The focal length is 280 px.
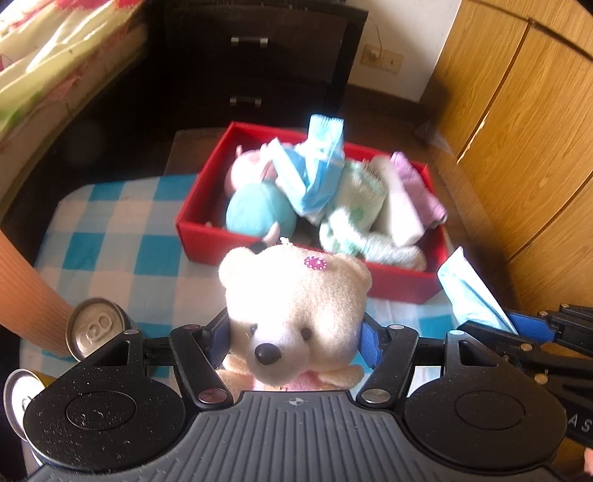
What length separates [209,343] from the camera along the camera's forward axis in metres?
0.096

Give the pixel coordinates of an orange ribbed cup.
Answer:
(26, 297)

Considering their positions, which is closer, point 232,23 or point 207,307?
point 207,307

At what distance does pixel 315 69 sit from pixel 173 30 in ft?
1.274

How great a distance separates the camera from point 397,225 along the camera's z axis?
253 mm

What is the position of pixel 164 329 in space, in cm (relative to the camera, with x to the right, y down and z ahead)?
(-13.3, 8.0, 25.0)

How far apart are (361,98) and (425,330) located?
105.8 cm

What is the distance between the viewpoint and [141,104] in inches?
22.59

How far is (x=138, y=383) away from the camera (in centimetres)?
6.0

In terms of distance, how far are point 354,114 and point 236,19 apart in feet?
2.240

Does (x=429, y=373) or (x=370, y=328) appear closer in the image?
(x=370, y=328)

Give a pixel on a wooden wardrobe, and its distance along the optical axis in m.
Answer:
(519,130), 0.509 m

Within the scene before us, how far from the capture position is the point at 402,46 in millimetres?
827

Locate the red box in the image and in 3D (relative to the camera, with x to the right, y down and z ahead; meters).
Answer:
(213, 244), at (-0.079, -0.006, 0.258)

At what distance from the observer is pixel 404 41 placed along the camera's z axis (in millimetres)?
804

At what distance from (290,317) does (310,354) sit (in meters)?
0.019

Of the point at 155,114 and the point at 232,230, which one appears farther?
the point at 155,114

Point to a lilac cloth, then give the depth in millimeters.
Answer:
[419,185], 319 millimeters

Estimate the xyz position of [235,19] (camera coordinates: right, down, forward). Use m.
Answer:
(-0.143, -0.546, 0.473)

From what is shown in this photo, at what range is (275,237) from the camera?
0.800 ft

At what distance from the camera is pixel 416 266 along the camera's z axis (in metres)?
0.255

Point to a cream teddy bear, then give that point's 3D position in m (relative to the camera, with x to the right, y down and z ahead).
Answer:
[293,308], at (-0.001, 0.024, 0.113)
